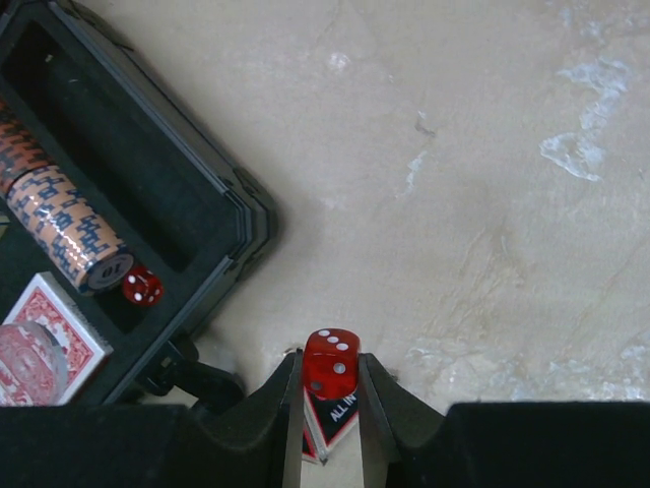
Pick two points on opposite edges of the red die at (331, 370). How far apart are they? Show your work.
Physical size ≈ 2.3 cm
Opposite edges: (331, 328), (331, 399)
Size in pixels = 399 − 328 = 71 px
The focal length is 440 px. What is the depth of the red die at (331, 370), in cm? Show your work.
Distance = focal length × physical size / size in pixels = 440 × 2.3 / 71 = 14.3 cm
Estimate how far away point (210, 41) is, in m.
0.28
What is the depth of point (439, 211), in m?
0.25
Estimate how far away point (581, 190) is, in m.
0.22
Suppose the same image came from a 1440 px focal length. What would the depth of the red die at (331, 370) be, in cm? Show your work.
Distance = focal length × physical size / size in pixels = 1440 × 2.3 / 71 = 46.6 cm
